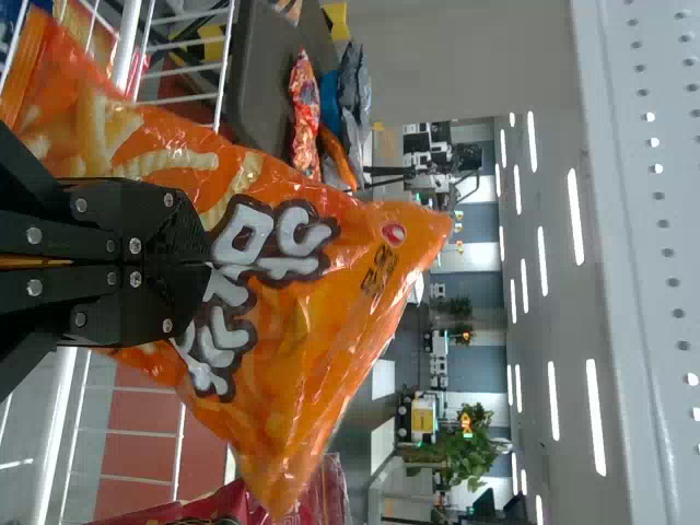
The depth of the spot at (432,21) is 1665 millimetres.
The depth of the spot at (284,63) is 1158 millimetres.
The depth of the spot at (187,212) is 145 millimetres.
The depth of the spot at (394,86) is 1964 millimetres.
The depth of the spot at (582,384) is 4393 millimetres.
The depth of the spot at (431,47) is 1763 millimetres.
